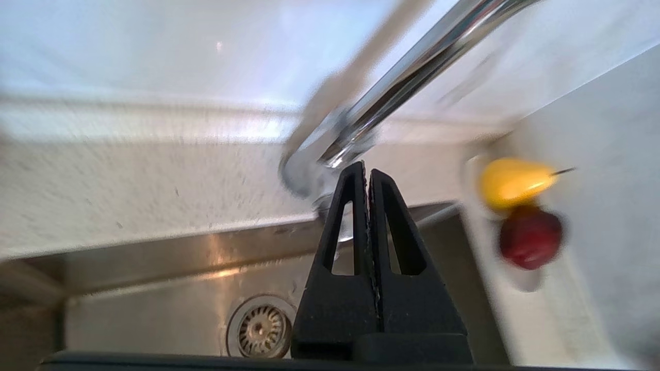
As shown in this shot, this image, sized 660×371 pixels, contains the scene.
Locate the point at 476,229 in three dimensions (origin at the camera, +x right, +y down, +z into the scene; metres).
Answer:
(0.211, 0.057, 0.483)

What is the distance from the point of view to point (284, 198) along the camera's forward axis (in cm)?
35.5

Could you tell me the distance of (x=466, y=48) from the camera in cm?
19.0

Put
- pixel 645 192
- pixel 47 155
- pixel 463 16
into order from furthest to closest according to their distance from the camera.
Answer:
pixel 645 192 > pixel 47 155 > pixel 463 16

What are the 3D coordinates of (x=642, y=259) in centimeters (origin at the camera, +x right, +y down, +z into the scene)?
(38.6, 8.7, 41.1)

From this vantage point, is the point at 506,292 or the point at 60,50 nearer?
the point at 60,50

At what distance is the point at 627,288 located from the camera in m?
0.42

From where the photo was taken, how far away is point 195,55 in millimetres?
230

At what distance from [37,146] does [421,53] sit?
29.8 cm

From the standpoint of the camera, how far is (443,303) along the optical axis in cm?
8.0

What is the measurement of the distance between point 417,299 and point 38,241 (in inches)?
11.34

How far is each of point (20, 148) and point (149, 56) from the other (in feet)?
0.46

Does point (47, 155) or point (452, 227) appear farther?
point (452, 227)

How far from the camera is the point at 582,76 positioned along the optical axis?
0.42 m

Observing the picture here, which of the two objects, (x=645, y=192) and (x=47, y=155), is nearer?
(x=47, y=155)

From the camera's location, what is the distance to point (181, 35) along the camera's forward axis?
0.689ft

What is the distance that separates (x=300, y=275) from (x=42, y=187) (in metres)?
0.38

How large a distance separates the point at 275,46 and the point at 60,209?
208mm

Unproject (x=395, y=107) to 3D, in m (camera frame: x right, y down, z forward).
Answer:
(0.047, -0.060, 0.243)

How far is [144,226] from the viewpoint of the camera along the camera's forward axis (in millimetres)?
281

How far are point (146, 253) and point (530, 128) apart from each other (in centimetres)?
54.8

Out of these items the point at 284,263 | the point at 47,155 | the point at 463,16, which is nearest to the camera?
the point at 463,16

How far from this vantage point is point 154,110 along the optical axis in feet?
0.90
